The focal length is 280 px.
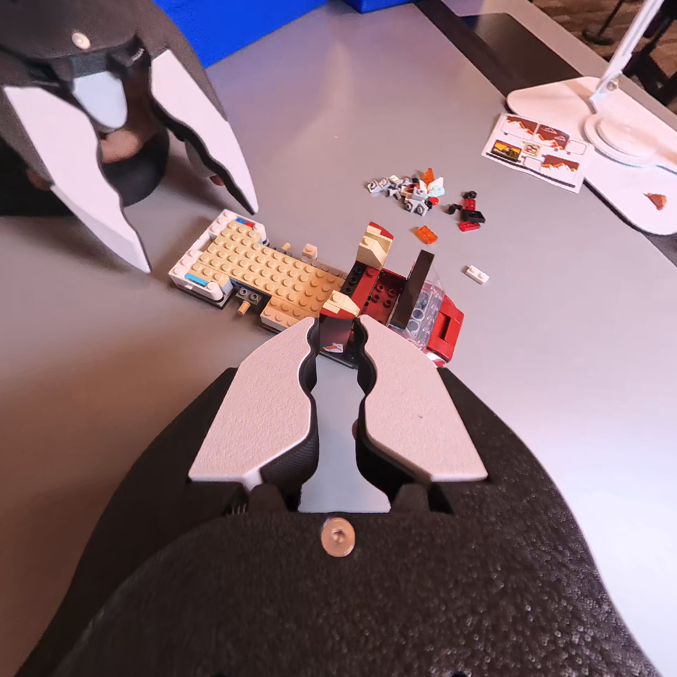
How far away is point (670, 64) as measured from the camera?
2.03m

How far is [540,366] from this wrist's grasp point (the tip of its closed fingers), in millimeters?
153

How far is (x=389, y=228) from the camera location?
0.776 ft

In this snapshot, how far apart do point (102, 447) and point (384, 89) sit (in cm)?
41.7

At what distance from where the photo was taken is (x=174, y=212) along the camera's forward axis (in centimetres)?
22.5

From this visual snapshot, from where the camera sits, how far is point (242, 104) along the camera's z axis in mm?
286

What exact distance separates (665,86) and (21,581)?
2.32 metres

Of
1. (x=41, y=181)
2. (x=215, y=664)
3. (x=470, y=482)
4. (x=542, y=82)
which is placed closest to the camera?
(x=215, y=664)

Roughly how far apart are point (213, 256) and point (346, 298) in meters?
0.10

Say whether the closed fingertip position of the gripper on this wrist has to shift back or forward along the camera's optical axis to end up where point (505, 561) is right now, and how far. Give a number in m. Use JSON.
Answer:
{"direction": "back", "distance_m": 0.098}

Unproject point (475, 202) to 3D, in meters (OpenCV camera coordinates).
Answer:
(0.124, -0.123, 0.257)

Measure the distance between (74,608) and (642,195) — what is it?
17.41 inches

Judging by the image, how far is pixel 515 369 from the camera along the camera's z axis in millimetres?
195

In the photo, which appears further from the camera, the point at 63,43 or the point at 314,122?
the point at 314,122

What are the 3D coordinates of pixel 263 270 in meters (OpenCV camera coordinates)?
(-0.049, -0.045, 0.185)

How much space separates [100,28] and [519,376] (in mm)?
305

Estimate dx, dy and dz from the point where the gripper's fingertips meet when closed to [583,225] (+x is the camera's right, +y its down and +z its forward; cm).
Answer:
(22.2, -9.4, 11.2)

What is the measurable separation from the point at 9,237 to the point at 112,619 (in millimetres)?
284

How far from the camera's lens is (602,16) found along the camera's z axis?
90.41 inches

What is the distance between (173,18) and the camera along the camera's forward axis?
252 millimetres

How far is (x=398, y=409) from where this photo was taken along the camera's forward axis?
80 millimetres

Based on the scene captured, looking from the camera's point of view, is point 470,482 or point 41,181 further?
point 41,181

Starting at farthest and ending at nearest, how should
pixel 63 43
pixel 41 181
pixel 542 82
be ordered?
pixel 542 82, pixel 41 181, pixel 63 43

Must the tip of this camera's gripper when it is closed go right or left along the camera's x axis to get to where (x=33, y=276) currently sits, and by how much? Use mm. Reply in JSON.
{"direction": "left", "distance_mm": 207}

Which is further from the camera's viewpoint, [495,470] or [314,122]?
[314,122]

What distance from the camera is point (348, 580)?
0.04 m

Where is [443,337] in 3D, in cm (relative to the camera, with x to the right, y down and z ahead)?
(6.0, -0.1, 16.3)
